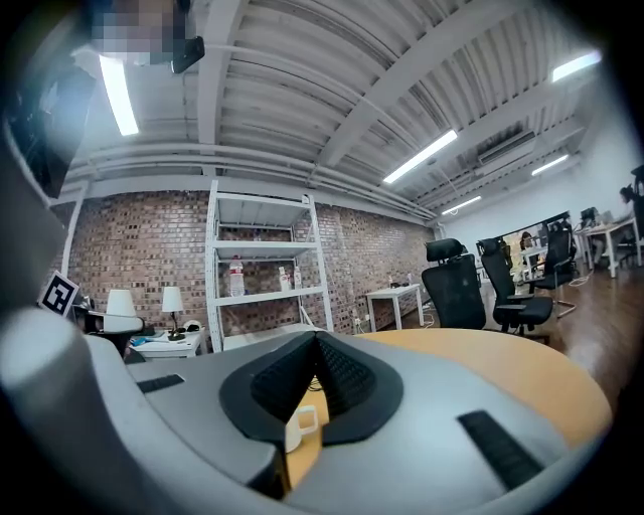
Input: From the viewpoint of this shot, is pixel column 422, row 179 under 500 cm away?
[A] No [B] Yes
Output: B
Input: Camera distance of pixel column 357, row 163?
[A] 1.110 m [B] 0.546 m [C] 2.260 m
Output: C
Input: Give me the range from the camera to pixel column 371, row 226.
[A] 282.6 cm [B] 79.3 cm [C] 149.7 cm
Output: A
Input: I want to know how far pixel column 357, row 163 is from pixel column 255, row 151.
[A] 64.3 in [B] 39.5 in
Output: A
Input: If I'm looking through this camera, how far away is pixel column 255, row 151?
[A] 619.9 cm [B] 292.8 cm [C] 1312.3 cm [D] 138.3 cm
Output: D
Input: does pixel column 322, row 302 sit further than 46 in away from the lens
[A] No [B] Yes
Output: B
